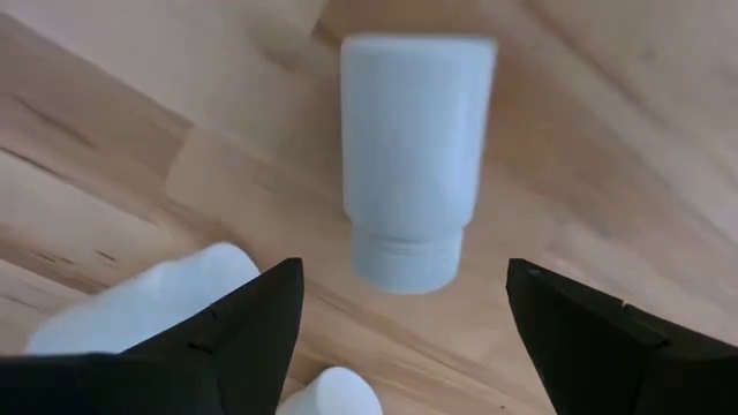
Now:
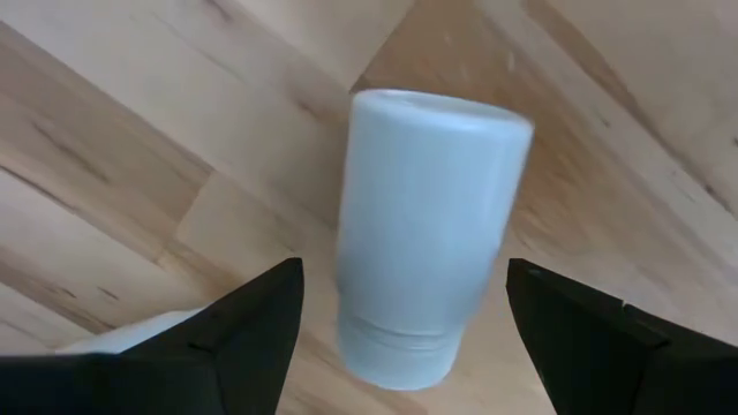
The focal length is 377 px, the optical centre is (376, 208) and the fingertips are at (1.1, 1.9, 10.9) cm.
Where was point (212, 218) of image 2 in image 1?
[197, 171]
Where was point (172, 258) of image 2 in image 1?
[163, 214]
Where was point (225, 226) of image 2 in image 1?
[210, 177]
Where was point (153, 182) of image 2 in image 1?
[137, 142]
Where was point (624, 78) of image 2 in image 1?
[552, 8]
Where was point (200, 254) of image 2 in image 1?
[188, 206]
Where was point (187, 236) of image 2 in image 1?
[174, 191]
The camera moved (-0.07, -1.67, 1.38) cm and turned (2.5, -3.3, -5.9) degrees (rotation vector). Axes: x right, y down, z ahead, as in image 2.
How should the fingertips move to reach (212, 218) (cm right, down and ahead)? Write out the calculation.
In image 1: (197, 171)
Lens distortion: small
With the camera's turn undone = (197, 171) rotated by (-2.5, 3.3, 5.9) degrees = (227, 172)
Disparity in y = 172 - 218 = -46 px
Pixels from centre = 172 - 208 = -36 px
Depth = (focal length × move down - pixels from centre × move ahead) / disparity = (377 × (-1.67) - (-36) × 1.38) / (-46) = (-629.59 - (-49.68)) / (-46) = -579.91 / (-46) = 12.6 cm
Right of the camera = (x - centre x) × depth / focal length = (212 - 376) × 12.6 / 377 = -5.5 cm
Down from the camera = (y - centre y) × depth / focal length = (218 - 208) × 12.6 / 377 = 0.3 cm
From the fingertips = (right, down, depth) - fingertips = (-5.5, 0.3, 12.6) - (1.1, 1.9, 10.9) = (-6.6, -1.6, 1.7) cm
Would closing now pinch that exact spot? no
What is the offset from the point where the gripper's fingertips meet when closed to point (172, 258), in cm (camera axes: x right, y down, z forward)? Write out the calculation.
In image 1: (163, 214)
Lens distortion: small
With the camera's turn undone = (163, 214) rotated by (-2.5, 3.3, 5.9) degrees = (190, 210)
Disparity in y = 210 - 258 = -48 px
Pixels from centre = 210 - 208 = 2 px
Depth = (focal length × move down - pixels from centre × move ahead) / disparity = (377 × (-1.67) - 2 × 1.38) / (-48) = (-629.59 - 2.76) / (-48) = -632.35 / (-48) = 13.2 cm
Right of the camera = (x - centre x) × depth / focal length = (172 - 376) × 13.2 / 377 = -7.1 cm
Down from the camera = (y - centre y) × depth / focal length = (258 - 208) × 13.2 / 377 = 1.8 cm
From the fingertips = (right, down, depth) - fingertips = (-7.1, 1.8, 13.2) - (1.1, 1.9, 10.9) = (-8.2, -0.1, 2.3) cm
Would closing now pinch that exact spot? no
